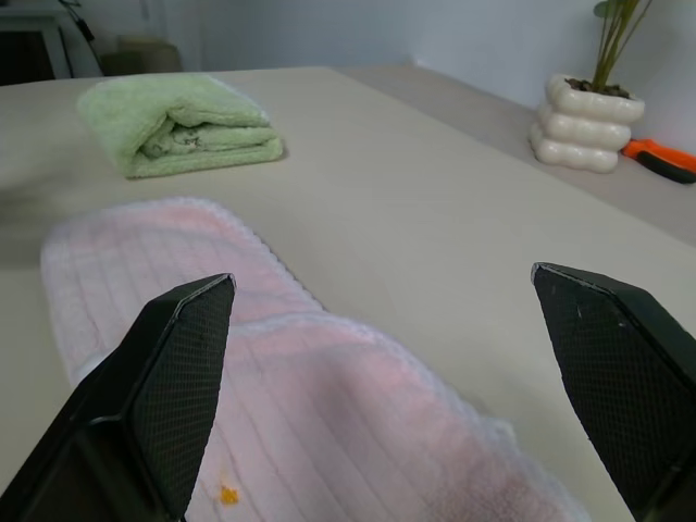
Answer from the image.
Checking: how far is the spot at pixel (282, 288) from my camera right now?
(1) 0.376m (2) 0.253m
2
Under 0.1m from the camera, the spot at pixel (427, 419)?
(1) No (2) Yes
1
Seen from the camera, which is farther off, the spot at pixel (332, 500) or the spot at pixel (622, 110)?
(1) the spot at pixel (622, 110) (2) the spot at pixel (332, 500)
1
